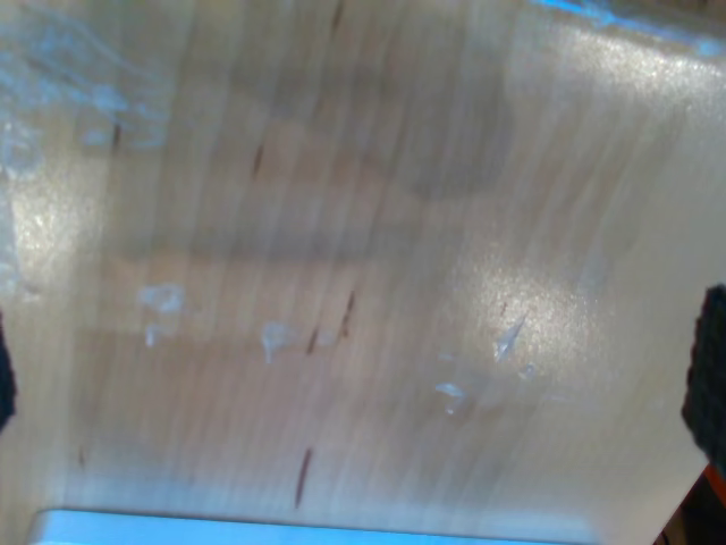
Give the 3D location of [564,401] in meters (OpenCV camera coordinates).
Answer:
(0.032, 0.022, 0.115)

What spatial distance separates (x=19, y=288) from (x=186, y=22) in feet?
0.137

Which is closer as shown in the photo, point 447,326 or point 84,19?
point 84,19

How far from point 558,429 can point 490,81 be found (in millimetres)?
64

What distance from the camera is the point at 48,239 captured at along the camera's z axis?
0.287 feet

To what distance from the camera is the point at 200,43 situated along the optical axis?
0.254 ft

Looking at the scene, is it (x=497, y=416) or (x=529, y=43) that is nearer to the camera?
(x=529, y=43)

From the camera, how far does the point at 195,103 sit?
0.081 metres

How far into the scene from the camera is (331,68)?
80mm

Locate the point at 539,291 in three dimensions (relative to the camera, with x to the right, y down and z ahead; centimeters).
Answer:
(2.5, 0.3, 10.2)

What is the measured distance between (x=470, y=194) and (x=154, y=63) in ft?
0.137

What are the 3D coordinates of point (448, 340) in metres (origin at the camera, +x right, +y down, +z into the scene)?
(0.012, 0.011, 0.105)

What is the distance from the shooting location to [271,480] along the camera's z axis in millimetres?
115

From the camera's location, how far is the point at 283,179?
8.7cm

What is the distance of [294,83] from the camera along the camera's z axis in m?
0.081

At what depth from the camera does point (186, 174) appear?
3.35 inches

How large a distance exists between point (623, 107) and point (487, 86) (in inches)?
0.72

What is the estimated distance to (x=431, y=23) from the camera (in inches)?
3.11

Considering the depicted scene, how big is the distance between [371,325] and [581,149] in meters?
0.038

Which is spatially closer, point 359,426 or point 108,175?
point 108,175
